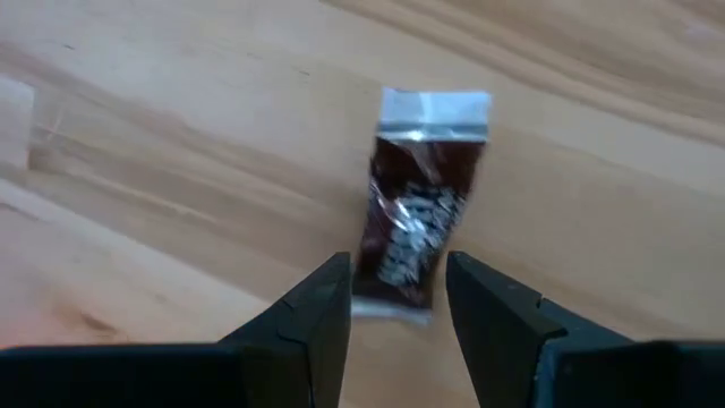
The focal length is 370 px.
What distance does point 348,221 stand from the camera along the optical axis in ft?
0.416

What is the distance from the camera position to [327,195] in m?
0.127

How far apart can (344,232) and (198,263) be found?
62 mm

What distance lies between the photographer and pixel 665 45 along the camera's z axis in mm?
98

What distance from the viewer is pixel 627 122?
0.103 metres

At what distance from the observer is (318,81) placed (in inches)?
4.74

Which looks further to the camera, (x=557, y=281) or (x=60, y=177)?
(x=60, y=177)

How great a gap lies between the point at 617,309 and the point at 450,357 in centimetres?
5.5

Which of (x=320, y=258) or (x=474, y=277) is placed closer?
(x=474, y=277)

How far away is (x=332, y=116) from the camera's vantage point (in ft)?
0.398

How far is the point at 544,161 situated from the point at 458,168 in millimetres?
30

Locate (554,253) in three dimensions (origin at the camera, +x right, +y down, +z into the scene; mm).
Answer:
(58, 15, 114)

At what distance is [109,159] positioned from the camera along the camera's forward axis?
0.474 ft

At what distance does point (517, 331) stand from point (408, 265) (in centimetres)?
5.0

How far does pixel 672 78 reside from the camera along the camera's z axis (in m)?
0.099

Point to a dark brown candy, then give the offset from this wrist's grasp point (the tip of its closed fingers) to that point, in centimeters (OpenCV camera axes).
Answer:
[416,227], offset (0.3, -1.2, -0.1)

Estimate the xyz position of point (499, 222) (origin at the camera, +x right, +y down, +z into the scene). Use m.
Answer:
(0.041, 0.006, 0.116)

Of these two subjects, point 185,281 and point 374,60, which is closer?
point 374,60
